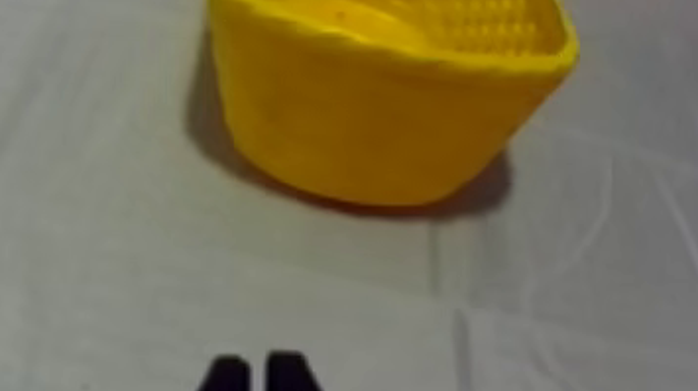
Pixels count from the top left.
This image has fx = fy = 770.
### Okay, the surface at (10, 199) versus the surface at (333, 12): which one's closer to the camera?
The surface at (10, 199).

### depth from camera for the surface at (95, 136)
That's 362 mm.

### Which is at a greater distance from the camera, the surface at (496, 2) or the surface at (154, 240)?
It would be the surface at (496, 2).

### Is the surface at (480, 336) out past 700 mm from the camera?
No.

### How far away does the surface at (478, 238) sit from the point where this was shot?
Around 388 mm.

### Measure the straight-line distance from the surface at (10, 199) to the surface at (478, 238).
My estimate is 229 mm.

